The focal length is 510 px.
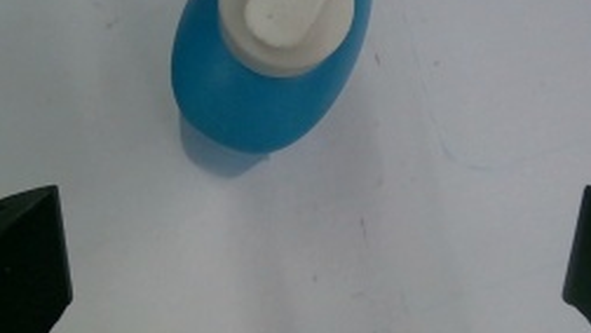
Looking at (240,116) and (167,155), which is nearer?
(240,116)

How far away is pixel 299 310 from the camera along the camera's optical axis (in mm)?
307

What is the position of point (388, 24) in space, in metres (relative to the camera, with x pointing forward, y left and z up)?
(0.326, -0.058, 0.090)

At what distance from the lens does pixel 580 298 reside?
0.10m

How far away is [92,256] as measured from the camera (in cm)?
28.6

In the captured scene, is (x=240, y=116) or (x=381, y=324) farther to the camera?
(x=381, y=324)

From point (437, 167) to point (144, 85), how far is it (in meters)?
0.19

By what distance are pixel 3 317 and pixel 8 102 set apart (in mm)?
249

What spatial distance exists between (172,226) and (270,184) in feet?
0.21

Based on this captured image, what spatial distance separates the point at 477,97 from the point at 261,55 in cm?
25.2

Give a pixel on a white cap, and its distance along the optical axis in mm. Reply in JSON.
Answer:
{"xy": [284, 3], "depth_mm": 112}

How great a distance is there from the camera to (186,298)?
0.29 m

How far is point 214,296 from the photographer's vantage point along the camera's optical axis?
0.30 meters

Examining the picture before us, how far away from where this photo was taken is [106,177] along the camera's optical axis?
0.29 m

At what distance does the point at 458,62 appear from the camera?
1.095ft

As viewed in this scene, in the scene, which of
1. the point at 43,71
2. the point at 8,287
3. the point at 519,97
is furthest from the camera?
the point at 519,97

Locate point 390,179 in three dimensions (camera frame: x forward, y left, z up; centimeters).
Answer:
(32.2, -5.9, -0.8)

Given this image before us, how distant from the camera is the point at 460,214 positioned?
329mm
